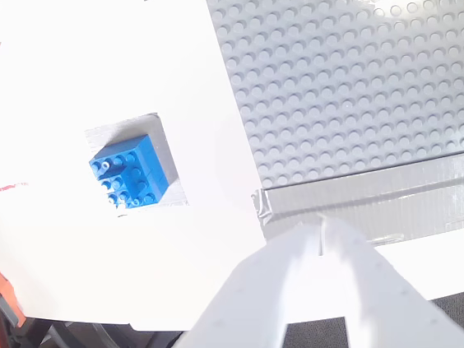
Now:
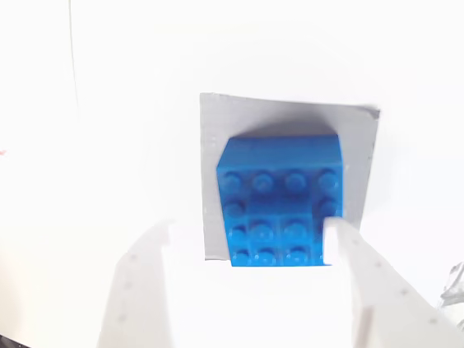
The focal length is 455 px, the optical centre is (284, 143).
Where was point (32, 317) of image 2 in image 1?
[57, 292]
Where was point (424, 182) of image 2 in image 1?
[199, 144]
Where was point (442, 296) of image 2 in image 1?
[258, 217]
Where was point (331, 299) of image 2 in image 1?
[189, 228]
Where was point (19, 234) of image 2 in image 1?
[35, 232]
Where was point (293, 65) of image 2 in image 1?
[114, 104]
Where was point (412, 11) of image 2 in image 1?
[152, 59]
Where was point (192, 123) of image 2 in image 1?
[87, 145]
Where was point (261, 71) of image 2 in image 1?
[103, 112]
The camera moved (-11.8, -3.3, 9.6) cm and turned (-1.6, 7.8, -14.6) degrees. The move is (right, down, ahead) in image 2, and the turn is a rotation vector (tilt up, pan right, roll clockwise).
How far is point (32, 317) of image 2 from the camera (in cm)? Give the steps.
Same point in image 1: (57, 292)
Lens distortion: too large to triangulate
Estimated depth ≈ 18.1 cm
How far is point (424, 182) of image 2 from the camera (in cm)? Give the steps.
Same point in image 1: (199, 144)
Lens distortion: too large to triangulate
Estimated depth ≈ 13.3 cm
